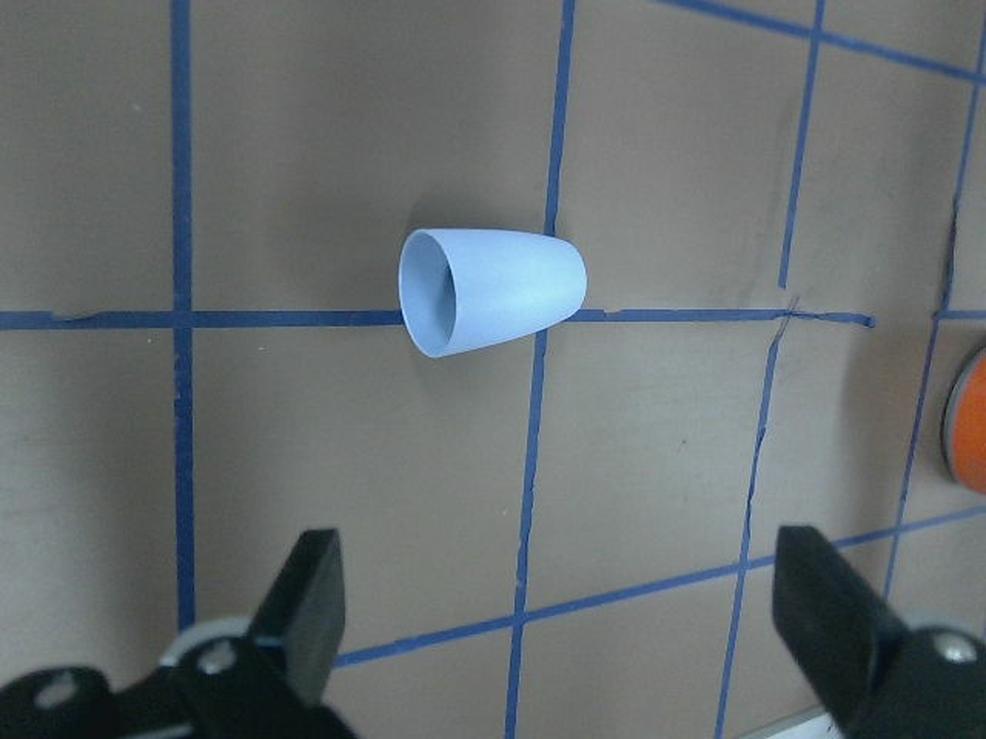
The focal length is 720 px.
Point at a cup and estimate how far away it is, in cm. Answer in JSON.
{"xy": [478, 288], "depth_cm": 41.7}
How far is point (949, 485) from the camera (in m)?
0.834
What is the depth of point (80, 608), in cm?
42.0
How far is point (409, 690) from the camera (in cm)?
54.1
